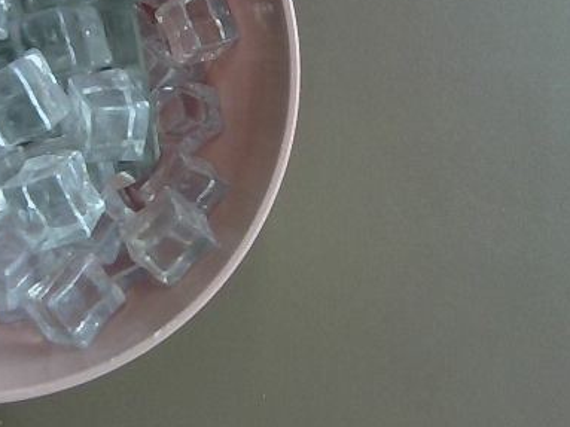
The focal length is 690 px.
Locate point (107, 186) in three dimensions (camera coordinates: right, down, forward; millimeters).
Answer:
(-59, -9, 226)

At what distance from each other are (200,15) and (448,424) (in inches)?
8.86

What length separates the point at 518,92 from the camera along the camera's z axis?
13.08 inches

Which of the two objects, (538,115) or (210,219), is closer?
(210,219)

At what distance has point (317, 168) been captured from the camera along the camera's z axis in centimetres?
31.5

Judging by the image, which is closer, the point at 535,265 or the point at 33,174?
the point at 33,174

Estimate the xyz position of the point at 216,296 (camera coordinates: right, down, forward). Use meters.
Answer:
(-0.031, 0.037, 0.311)

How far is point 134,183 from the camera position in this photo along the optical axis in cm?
23.7

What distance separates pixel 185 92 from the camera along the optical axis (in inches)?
9.96

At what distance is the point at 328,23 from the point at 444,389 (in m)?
0.180

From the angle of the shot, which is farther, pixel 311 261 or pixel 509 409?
pixel 509 409

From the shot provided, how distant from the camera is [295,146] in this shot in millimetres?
312

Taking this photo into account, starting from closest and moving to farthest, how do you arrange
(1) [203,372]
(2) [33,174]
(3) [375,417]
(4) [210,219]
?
1. (2) [33,174]
2. (4) [210,219]
3. (1) [203,372]
4. (3) [375,417]

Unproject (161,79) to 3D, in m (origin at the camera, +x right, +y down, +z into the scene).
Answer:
(-0.045, -0.049, 0.245)

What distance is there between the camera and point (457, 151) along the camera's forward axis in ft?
1.078

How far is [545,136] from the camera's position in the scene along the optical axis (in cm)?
33.7

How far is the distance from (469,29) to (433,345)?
0.149m

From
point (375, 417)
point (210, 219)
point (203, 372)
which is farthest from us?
point (375, 417)

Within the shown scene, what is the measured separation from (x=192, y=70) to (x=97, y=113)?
0.057 meters

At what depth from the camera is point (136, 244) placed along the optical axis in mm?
232

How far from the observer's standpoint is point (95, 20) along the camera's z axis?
0.690 feet

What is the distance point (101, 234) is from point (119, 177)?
0.020 metres

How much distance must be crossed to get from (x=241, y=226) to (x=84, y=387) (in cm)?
13.2
